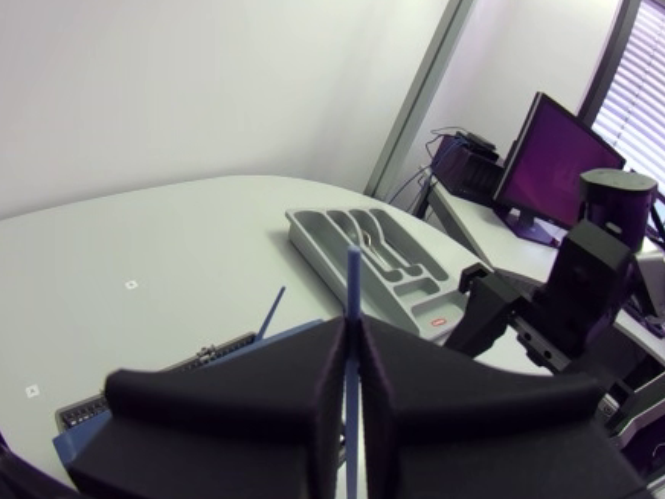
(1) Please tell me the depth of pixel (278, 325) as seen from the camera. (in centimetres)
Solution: about 51.2 cm
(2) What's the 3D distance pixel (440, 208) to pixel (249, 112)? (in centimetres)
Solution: about 90.7 cm
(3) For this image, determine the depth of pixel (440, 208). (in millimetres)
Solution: about 1396 mm
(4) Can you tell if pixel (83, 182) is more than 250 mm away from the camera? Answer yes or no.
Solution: yes
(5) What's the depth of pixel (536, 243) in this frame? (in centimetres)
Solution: about 129.3 cm
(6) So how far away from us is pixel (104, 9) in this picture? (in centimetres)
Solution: about 38.4 cm
